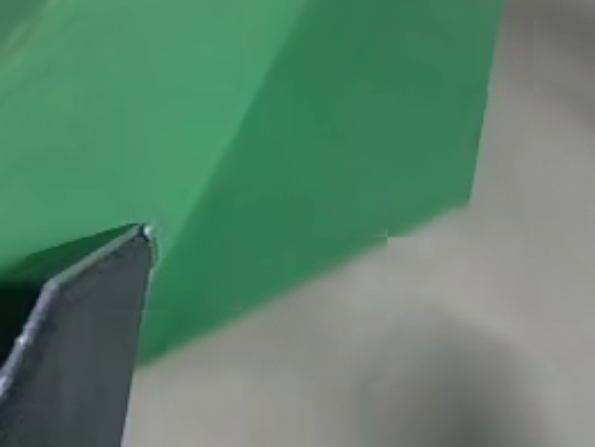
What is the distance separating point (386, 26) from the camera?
0.504ft

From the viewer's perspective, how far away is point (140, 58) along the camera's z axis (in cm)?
10.7

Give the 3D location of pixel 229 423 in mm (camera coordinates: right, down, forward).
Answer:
(-8, 22, 103)

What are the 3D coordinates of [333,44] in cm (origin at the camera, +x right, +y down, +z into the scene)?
(0.6, -2.9, 14.5)

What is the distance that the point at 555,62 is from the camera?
0.567 ft

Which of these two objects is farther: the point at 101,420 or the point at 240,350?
the point at 240,350

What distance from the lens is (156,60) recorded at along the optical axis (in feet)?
0.36

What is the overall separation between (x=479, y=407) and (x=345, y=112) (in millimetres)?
49

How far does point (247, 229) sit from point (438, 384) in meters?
0.03

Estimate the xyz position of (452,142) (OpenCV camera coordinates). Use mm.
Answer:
(25, -13, 142)

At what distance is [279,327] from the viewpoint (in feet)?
0.37

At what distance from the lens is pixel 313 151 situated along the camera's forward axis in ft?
0.42

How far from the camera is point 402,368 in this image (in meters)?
0.12

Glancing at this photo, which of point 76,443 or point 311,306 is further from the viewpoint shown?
point 311,306

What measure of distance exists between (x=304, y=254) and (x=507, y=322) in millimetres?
31

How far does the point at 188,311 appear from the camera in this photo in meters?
0.11

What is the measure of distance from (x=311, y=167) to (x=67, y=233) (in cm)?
4.4

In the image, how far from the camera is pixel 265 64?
134 mm

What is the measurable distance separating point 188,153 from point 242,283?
0.02 meters
